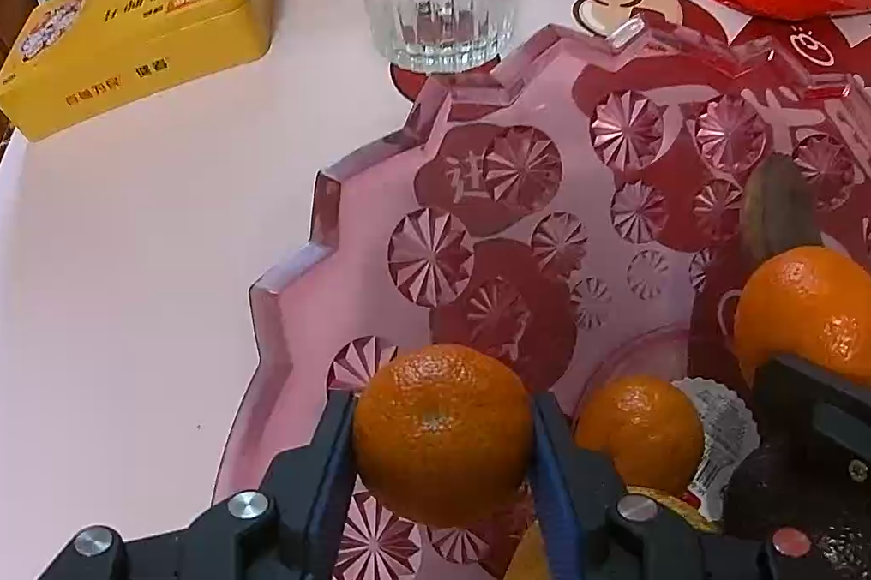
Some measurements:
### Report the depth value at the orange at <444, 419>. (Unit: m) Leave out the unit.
0.099

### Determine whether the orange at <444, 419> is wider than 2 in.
no

